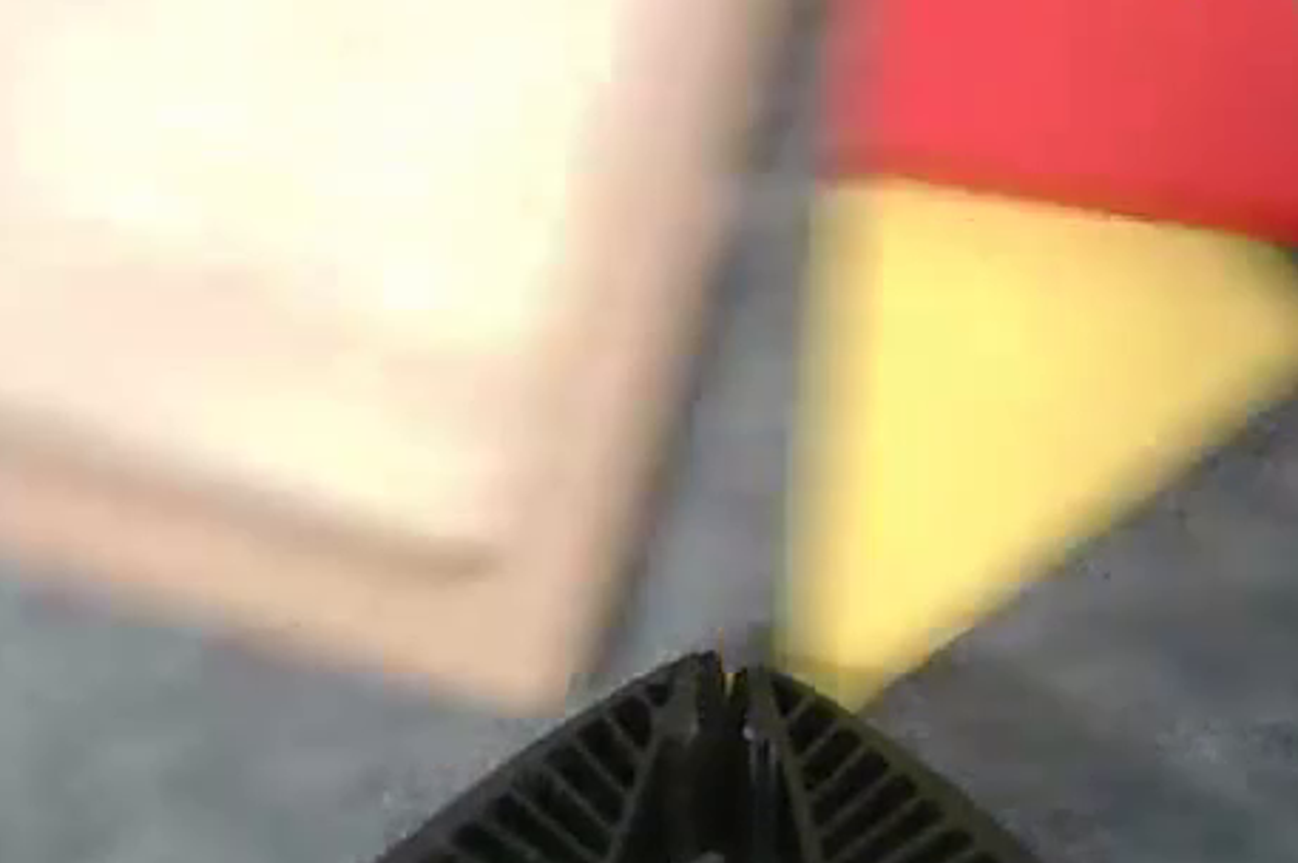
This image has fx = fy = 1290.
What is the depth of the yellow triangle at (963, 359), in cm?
15.6
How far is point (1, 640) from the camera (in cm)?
14.5
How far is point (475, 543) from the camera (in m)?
0.148
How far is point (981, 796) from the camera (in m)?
0.147
